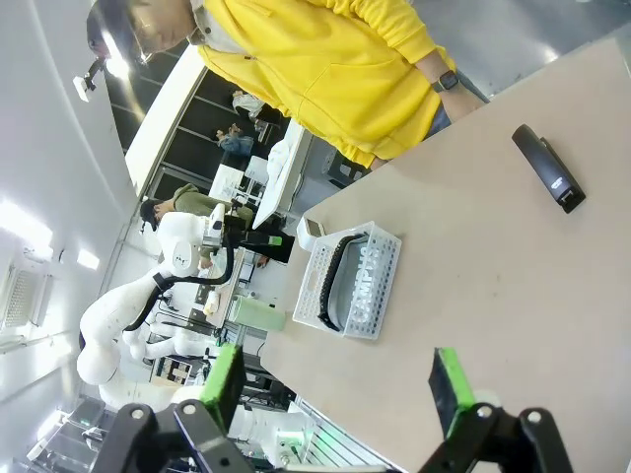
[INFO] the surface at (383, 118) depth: 28.9 inches.
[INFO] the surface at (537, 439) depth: 2.9 inches.
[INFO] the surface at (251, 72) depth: 29.3 inches.
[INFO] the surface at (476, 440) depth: 3.1 inches.
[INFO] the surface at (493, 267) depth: 17.0 inches.
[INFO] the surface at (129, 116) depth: 158.1 inches.
